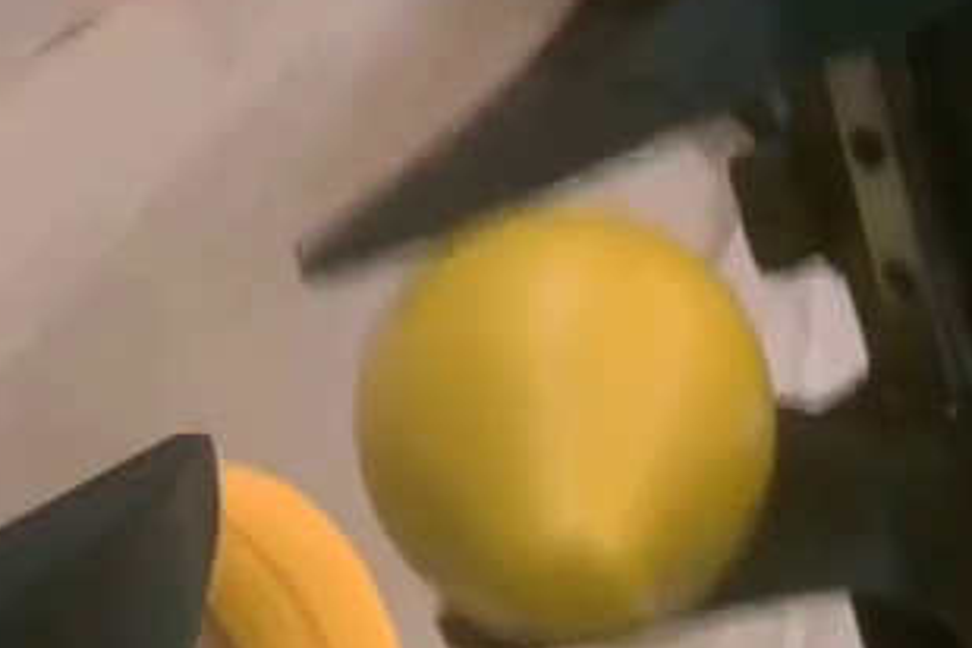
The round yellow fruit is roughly 4.2 centimeters across.
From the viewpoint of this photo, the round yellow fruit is 9.3 centimeters away.
